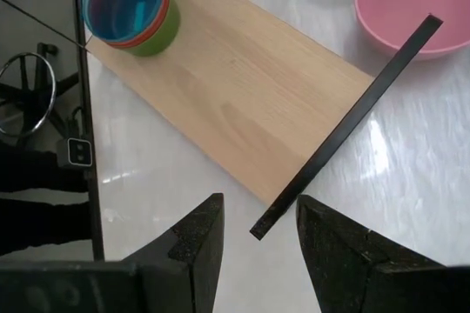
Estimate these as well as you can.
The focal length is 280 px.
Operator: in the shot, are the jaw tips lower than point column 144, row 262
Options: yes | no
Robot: no
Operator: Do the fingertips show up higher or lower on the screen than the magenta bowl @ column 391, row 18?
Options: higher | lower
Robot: lower
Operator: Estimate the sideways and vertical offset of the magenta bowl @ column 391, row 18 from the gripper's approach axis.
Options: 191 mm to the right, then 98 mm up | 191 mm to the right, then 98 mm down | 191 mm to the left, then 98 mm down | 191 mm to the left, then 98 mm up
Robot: 191 mm to the right, then 98 mm up
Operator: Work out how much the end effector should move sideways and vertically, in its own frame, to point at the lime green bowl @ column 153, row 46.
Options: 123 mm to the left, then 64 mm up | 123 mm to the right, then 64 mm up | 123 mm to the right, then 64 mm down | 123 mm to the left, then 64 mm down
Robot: 123 mm to the left, then 64 mm up
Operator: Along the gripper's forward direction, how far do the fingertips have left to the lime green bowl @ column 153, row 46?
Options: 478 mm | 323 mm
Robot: 323 mm
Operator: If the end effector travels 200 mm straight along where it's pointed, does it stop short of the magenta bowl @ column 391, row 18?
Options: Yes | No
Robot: Yes
